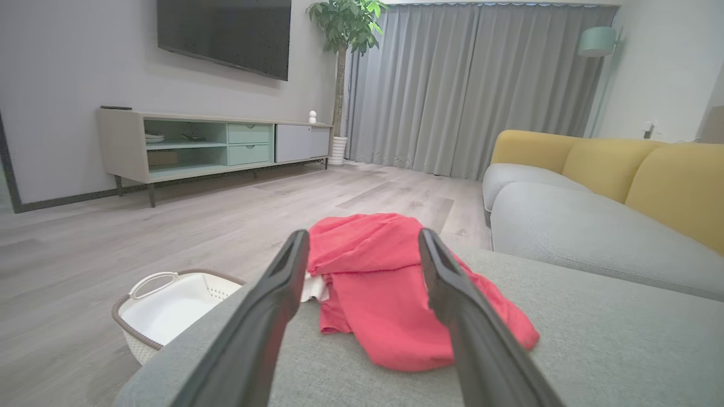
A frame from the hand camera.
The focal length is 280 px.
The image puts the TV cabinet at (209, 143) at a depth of 5.9 feet.
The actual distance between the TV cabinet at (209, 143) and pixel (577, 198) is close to 6.7 feet.
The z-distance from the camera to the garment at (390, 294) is 0.9 feet.
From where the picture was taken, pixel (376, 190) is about 8.0 feet away.
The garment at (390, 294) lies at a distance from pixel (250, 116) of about 8.3 feet.
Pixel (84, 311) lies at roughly 2.4 feet from the camera.
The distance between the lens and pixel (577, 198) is 3.6 feet.
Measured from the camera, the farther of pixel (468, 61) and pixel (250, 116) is pixel (468, 61).
